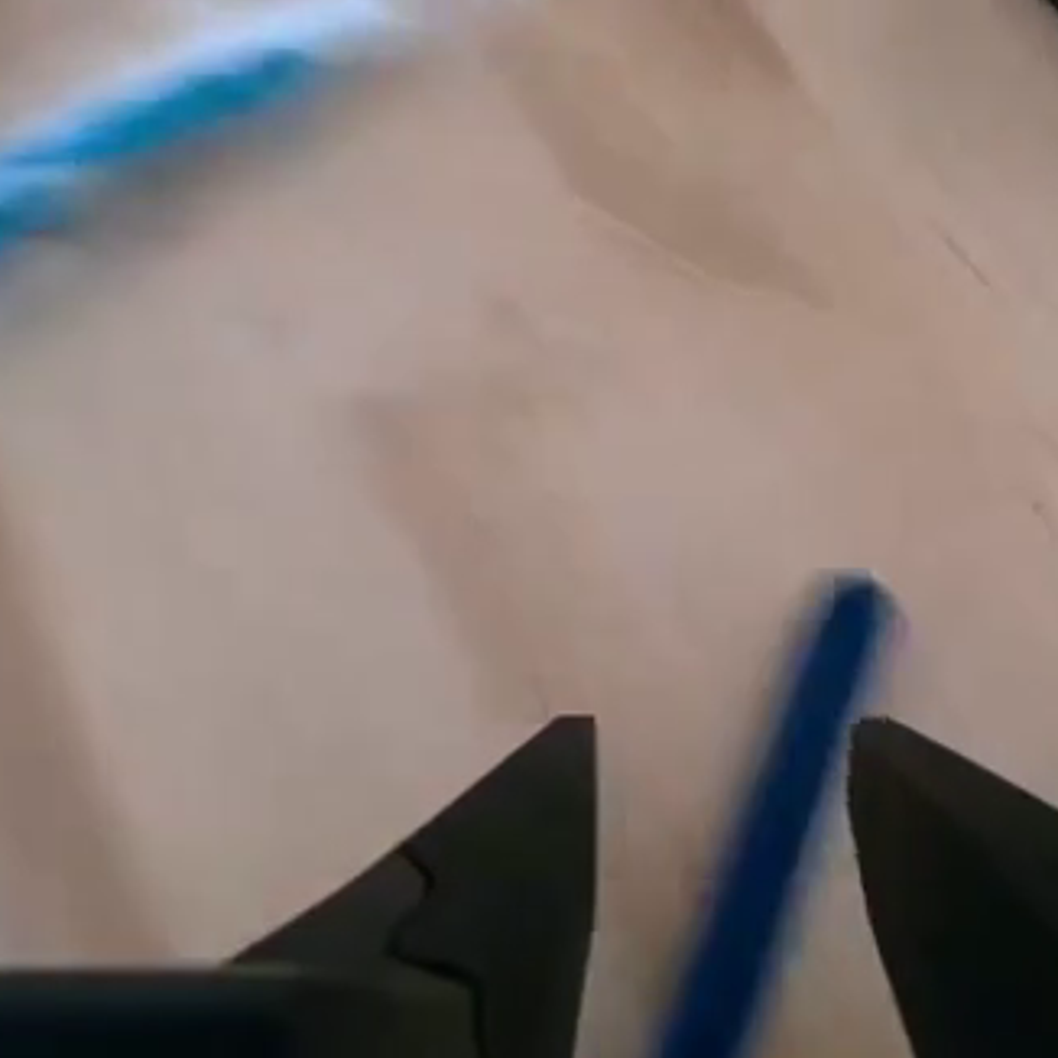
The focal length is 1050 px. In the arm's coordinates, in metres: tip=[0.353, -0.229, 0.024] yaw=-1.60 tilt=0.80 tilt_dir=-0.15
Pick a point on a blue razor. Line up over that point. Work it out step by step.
Blue razor: at (761, 845)
Going straight down, the gripper lands at: (691, 829)
Offset right in the picture ≈ 0.008 m
Offset up in the picture ≈ -0.003 m
Picture right, in the arm's axes = (cos(yaw), sin(yaw)) = (cos(-1.60), sin(-1.60)) = (-0.029, -1.000)
Picture up, in the arm's axes = (-sin(yaw), cos(yaw)) = (1.000, -0.029)
Move = offset right × picture right + offset up × picture up = 0.008 × (-0.029, -1.000) + (-0.003) × (1.000, -0.029) = (-0.003, -0.008) m
Goal = tip + move = (0.353, -0.229) + (-0.003, -0.008) = (0.350, -0.237) m
Length of the move = √((-0.003)² + (-0.008)²) = 0.009 m
Lined up already (within 0.02 m)? 0.009 < 0.02, so yes
